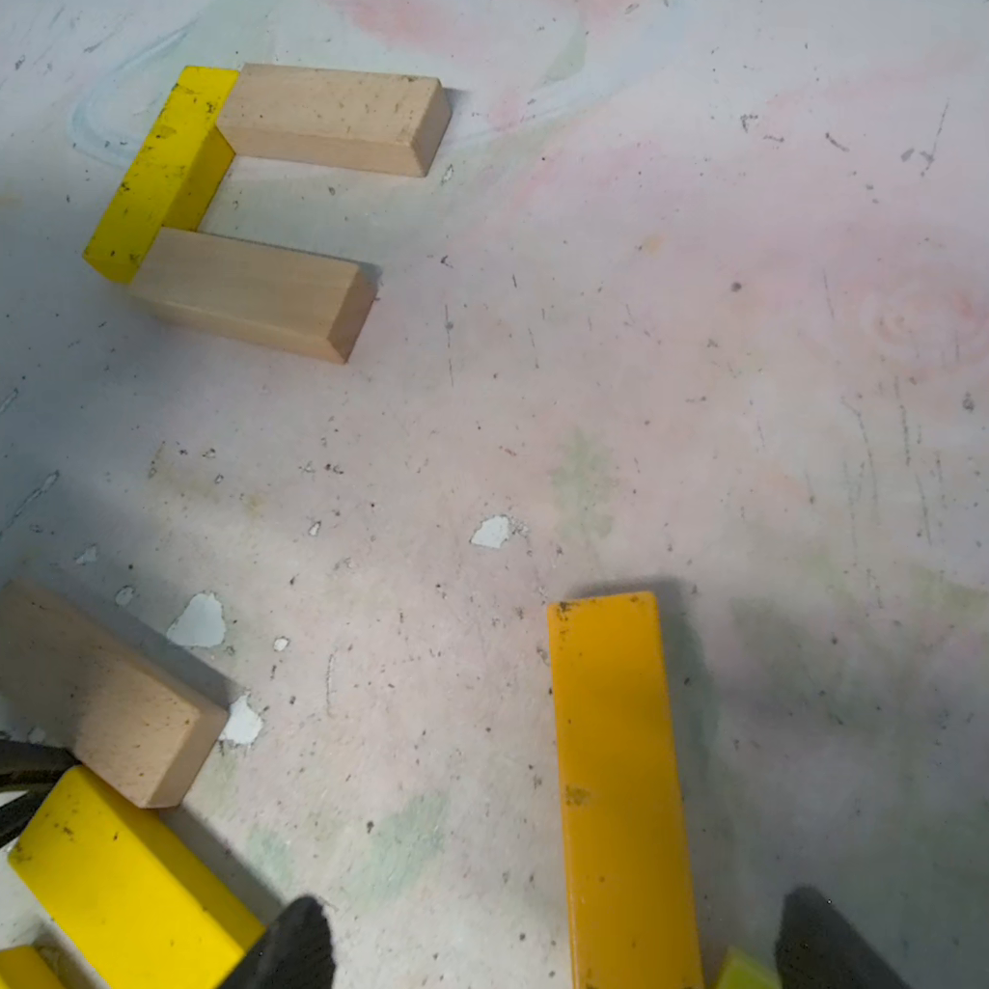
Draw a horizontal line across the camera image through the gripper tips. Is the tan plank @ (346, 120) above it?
Yes
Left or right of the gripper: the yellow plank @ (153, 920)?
Left
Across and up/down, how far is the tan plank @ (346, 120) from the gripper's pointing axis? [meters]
0.074 meters left and 0.113 meters up
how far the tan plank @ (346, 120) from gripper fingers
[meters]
0.262 meters
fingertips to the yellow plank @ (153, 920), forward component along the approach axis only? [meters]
0.049 meters
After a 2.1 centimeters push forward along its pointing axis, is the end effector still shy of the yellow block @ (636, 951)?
Yes
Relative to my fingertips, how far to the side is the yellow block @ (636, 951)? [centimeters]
2.2 centimeters right
